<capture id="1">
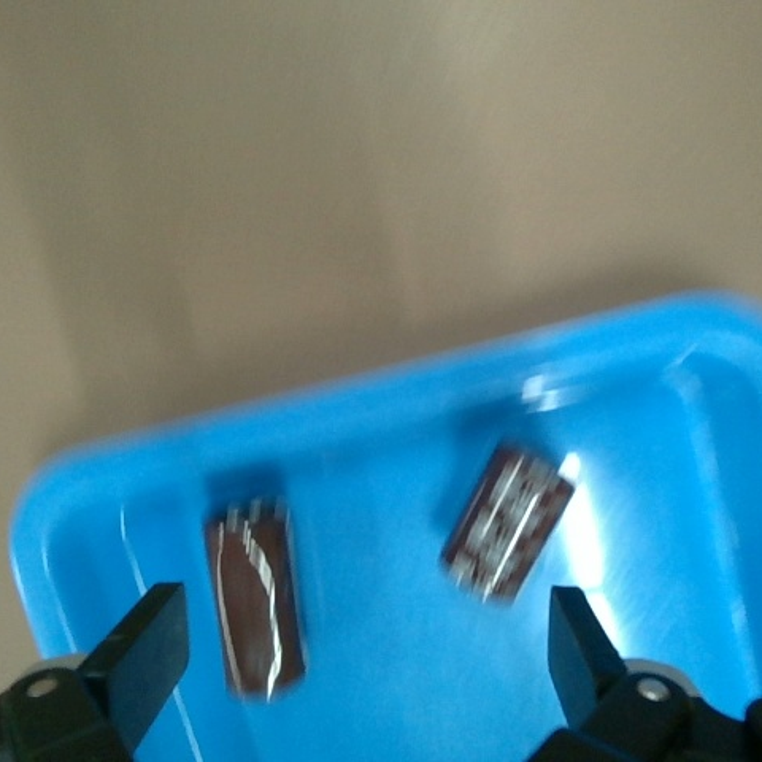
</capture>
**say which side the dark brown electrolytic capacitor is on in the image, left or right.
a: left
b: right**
b

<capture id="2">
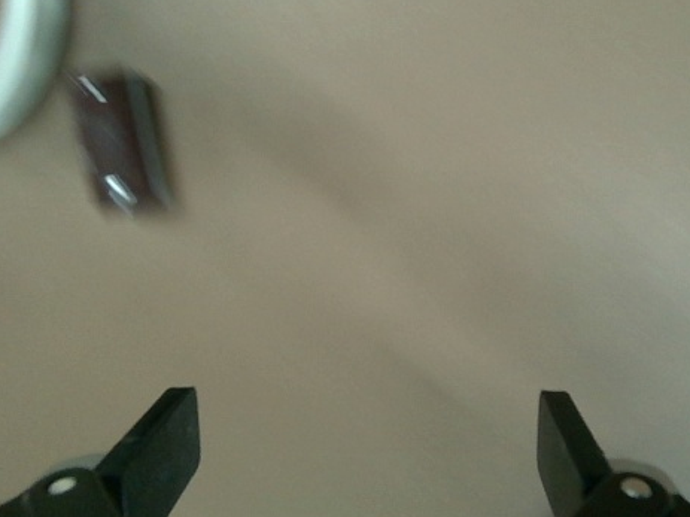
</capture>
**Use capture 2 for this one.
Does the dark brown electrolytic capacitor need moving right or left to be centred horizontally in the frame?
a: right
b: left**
a

